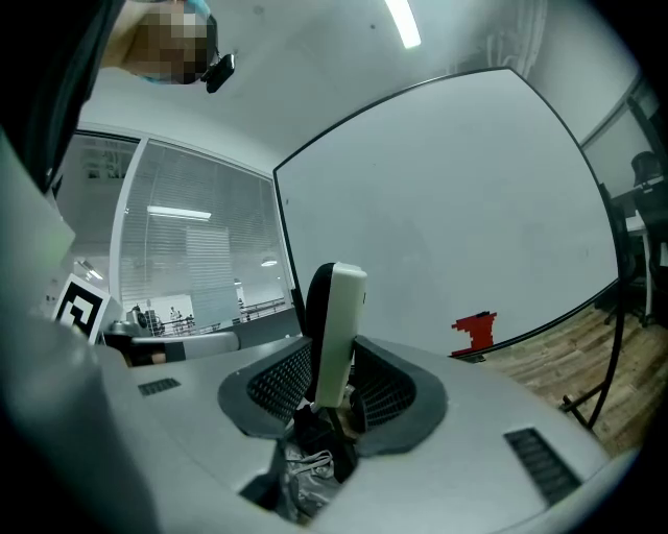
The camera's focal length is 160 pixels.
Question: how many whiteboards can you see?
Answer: just one

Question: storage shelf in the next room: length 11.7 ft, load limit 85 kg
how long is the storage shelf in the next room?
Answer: 11.7 ft

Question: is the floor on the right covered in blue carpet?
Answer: no, the floor on the right looks like brown wood planks.

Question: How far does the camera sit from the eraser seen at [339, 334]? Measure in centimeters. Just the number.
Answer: 10.3

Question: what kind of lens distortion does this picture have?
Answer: wide fisheye distortion, dark corners

